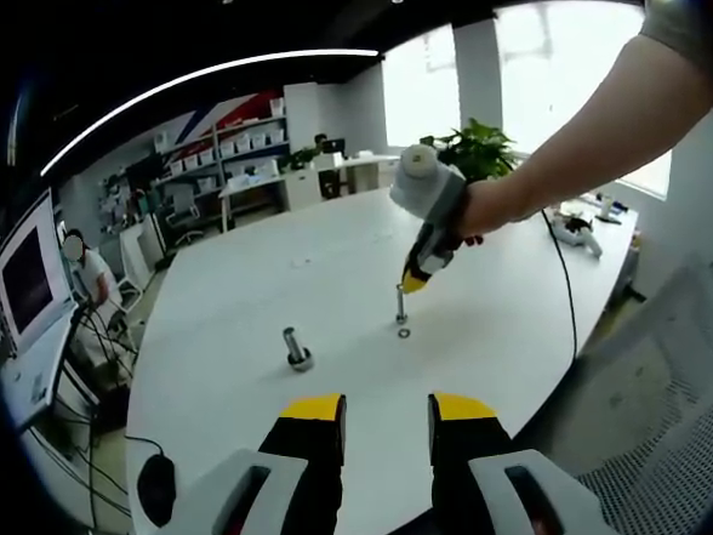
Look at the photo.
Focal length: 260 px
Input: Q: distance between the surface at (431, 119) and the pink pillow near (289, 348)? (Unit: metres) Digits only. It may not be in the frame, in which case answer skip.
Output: skip
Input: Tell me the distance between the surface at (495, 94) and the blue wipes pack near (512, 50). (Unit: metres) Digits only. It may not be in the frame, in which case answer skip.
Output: skip
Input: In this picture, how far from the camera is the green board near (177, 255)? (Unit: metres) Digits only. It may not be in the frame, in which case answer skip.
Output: skip
